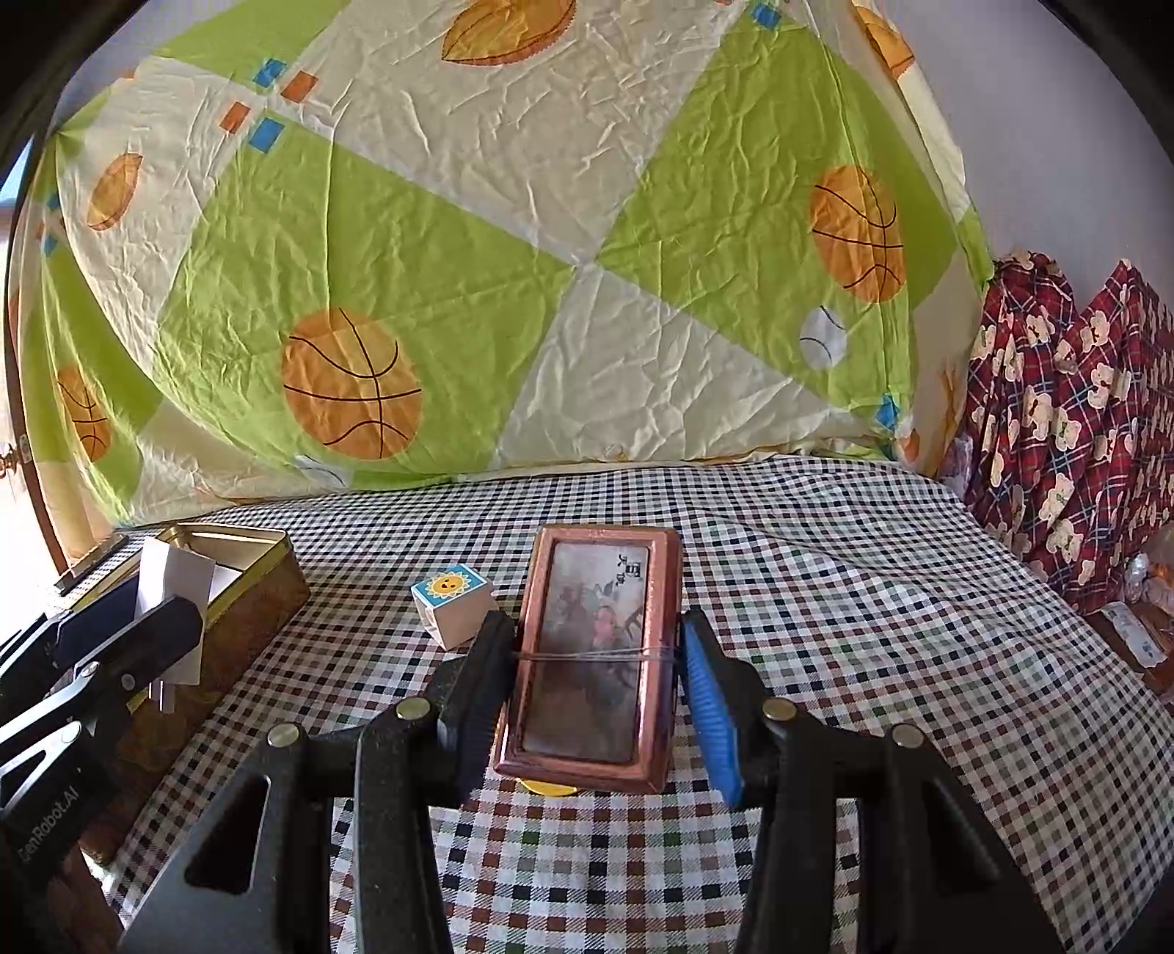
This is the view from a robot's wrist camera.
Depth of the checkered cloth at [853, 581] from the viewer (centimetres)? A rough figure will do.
The depth is 27 centimetres.
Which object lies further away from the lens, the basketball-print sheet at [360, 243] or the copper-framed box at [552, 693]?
The basketball-print sheet sits farther back.
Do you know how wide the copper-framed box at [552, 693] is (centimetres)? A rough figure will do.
About 4 centimetres, judging by the image.
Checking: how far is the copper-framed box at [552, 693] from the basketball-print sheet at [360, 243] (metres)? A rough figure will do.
About 0.42 metres apart.
